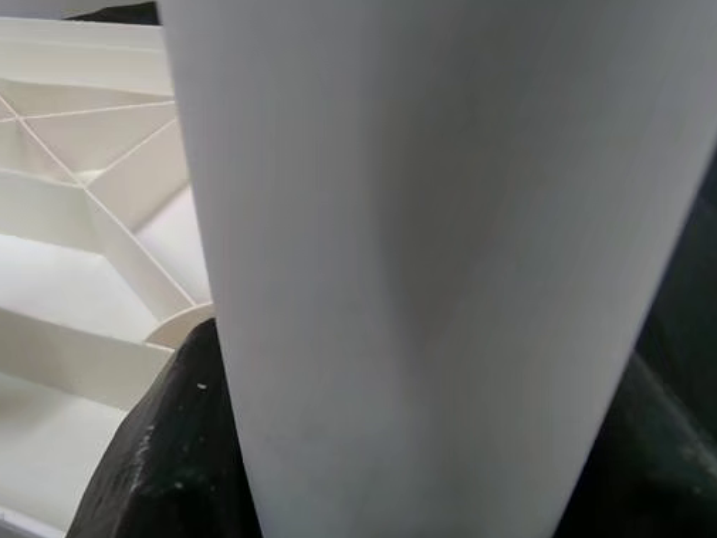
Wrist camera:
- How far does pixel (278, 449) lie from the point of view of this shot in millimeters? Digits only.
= 56
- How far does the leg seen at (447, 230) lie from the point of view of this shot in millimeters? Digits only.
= 50
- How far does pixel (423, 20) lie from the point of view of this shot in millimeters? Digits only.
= 41
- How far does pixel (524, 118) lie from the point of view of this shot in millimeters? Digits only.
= 45
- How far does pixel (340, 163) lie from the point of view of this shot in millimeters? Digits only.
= 47
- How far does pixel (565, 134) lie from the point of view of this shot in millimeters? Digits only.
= 46
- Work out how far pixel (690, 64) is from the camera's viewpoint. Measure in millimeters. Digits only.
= 46
